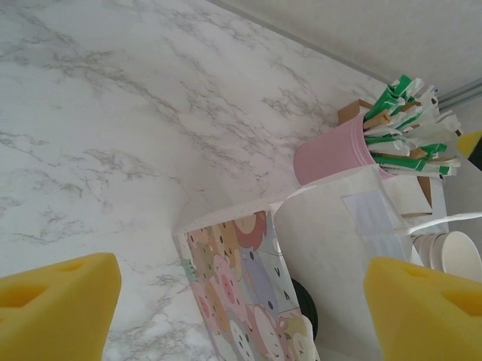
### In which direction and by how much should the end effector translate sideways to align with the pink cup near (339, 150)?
Right by 14.5 centimeters

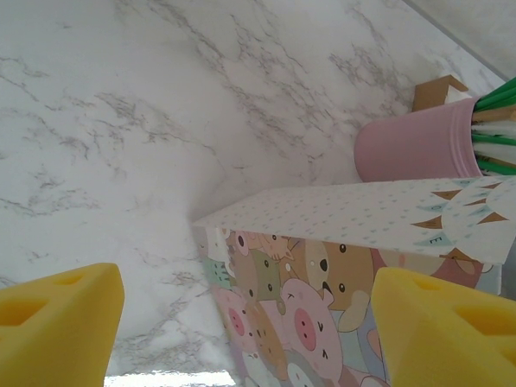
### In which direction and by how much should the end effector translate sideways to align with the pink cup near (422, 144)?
Right by 20.2 centimeters

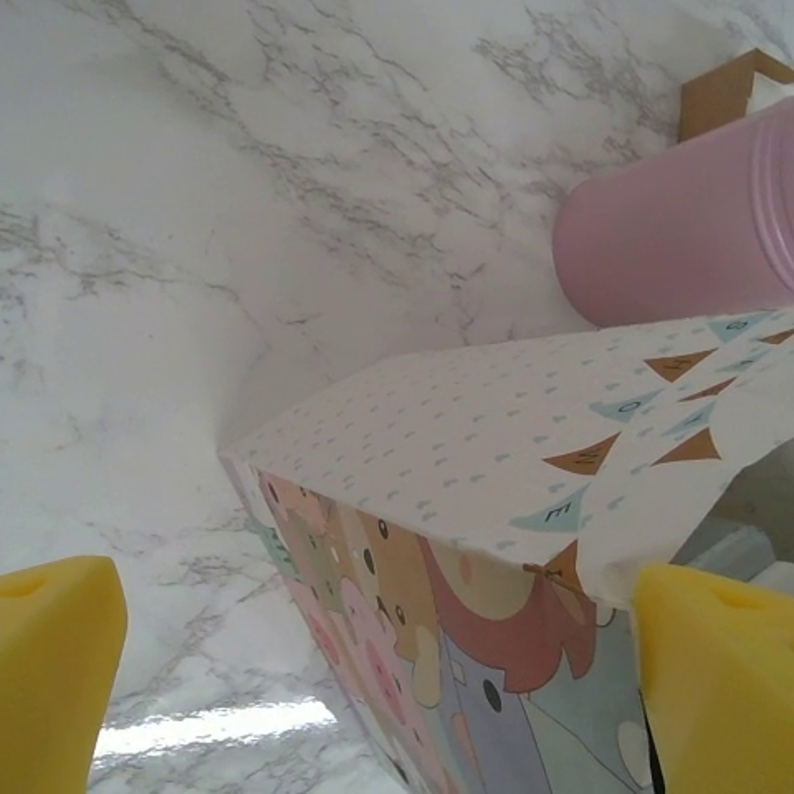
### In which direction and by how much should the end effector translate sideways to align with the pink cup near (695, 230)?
Right by 16.6 centimeters

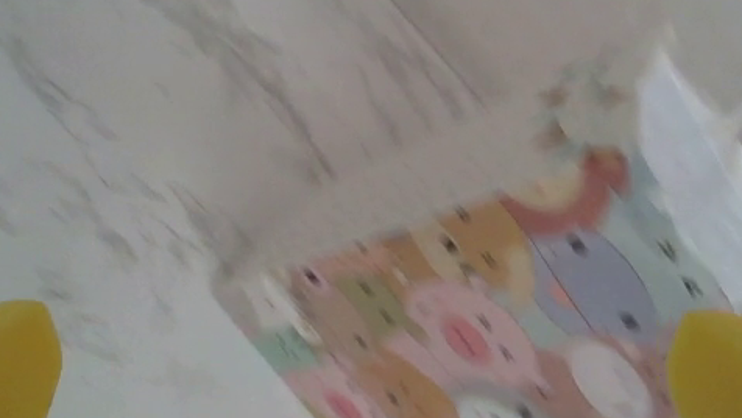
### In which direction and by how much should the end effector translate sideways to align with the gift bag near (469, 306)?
Right by 4.5 centimeters

